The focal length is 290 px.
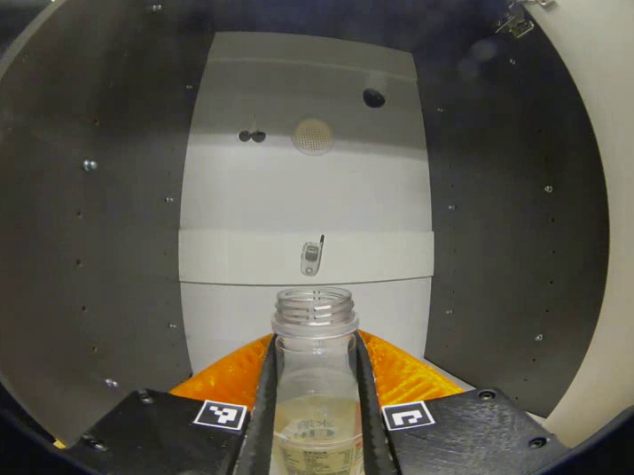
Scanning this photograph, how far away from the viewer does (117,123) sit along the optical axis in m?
0.147

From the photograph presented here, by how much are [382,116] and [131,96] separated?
0.334m

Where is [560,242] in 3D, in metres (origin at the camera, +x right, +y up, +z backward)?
(0.198, -0.012, -0.169)

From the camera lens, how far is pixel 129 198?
18.5 cm

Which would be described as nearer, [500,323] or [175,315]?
[500,323]

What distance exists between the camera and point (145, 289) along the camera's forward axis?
220mm

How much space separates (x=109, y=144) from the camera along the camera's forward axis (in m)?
0.144

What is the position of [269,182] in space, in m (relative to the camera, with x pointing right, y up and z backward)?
(-0.059, 0.075, -0.337)

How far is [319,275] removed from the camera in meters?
0.341

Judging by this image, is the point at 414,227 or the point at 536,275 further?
the point at 414,227

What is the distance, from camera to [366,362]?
0.109 meters

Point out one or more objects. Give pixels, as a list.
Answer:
- clear uncapped plastic bottle (317, 396)

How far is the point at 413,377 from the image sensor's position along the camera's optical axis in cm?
9.2

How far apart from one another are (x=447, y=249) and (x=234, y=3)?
1.614 feet

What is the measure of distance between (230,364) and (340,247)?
0.826 ft

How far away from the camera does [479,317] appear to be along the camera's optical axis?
0.273 m

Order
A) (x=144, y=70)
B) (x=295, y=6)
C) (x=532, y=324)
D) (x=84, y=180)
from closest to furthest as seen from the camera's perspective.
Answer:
1. (x=84, y=180)
2. (x=144, y=70)
3. (x=532, y=324)
4. (x=295, y=6)
